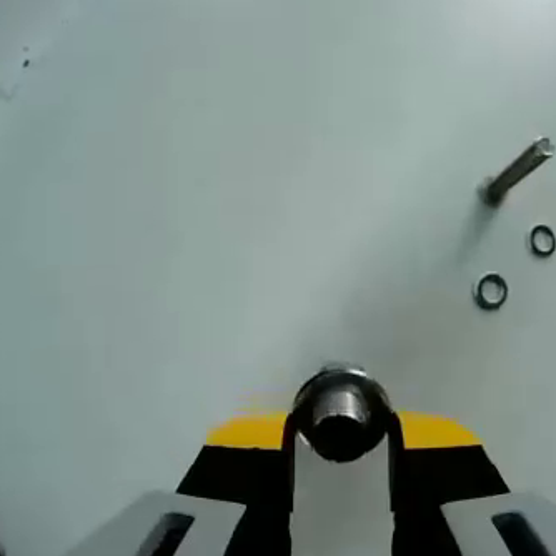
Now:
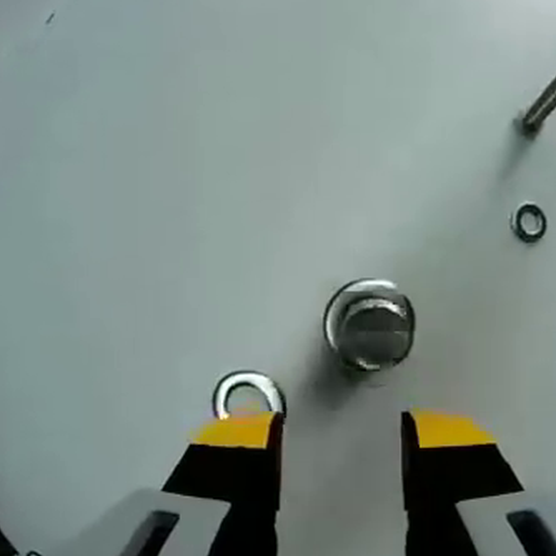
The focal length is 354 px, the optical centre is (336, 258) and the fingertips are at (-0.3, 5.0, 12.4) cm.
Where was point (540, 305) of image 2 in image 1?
[500, 364]
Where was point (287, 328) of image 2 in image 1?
[269, 368]
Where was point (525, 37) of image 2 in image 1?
[496, 85]
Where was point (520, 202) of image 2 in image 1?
[481, 273]
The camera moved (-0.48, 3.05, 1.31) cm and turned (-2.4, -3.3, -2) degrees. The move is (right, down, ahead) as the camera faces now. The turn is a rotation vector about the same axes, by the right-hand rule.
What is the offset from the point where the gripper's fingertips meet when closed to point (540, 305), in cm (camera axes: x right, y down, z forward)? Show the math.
In image 1: (500, 364)
Lens distortion: too large to triangulate
Depth: about 15.0 cm
Right of the camera: about 9.9 cm
Down from the camera: about 2.3 cm
From the fingertips = (right, down, depth) - fingertips = (9.9, 2.3, 15.0) - (-0.3, 5.0, 12.4) = (10.2, -2.7, 2.6) cm
Between the fingers? no
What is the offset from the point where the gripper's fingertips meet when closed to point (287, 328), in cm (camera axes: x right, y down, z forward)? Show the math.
In image 1: (269, 368)
Lens distortion: too large to triangulate
Depth: about 15.7 cm
Right of the camera = (x - centre x) * depth / focal length = (287 - 336) * 15.7 / 354 = -2.2 cm
Down from the camera = (y - centre y) * depth / focal length = (328 - 258) * 15.7 / 354 = 3.1 cm
From the fingertips = (right, down, depth) - fingertips = (-2.2, 3.1, 15.7) - (-0.3, 5.0, 12.4) = (-1.9, -1.9, 3.3) cm
Between the fingers? no
